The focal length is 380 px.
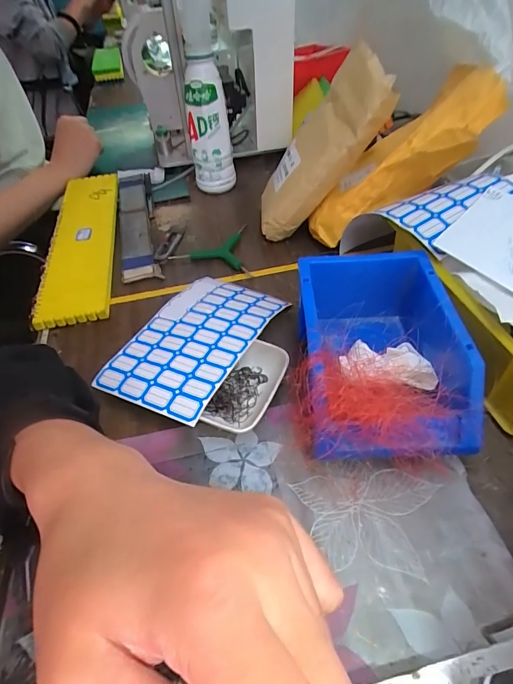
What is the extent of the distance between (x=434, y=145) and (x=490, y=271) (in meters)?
0.17

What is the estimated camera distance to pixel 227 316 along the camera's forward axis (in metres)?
0.40

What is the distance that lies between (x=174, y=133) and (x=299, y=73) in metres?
0.30

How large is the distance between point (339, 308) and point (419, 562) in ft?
0.78

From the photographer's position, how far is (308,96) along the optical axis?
2.678 ft

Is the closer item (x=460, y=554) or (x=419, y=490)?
(x=460, y=554)

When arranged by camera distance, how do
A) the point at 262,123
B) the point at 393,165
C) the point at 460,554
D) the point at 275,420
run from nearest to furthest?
1. the point at 460,554
2. the point at 275,420
3. the point at 393,165
4. the point at 262,123

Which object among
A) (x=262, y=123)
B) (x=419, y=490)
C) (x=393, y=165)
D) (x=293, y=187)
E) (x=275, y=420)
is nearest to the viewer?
(x=419, y=490)

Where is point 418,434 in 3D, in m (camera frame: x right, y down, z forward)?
(0.117, 0.067, 0.275)

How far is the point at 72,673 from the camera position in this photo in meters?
0.10

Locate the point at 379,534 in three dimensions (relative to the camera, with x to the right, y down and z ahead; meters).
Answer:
(0.088, 0.138, 0.273)

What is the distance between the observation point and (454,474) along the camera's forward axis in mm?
295

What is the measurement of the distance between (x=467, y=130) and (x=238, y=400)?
0.36 meters

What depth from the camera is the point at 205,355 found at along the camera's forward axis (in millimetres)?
358

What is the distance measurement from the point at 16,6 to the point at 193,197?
3.889 ft

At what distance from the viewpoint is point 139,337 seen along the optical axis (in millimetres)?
392

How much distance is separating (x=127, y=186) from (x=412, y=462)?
0.60m

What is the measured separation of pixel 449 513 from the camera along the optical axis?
278 mm

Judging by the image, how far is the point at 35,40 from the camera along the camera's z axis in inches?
46.01

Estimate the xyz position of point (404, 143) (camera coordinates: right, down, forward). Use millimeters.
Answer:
(160, -214, 412)

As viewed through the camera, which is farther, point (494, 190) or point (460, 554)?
point (494, 190)

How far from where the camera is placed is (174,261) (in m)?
0.51

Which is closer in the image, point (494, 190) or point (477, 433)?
point (477, 433)
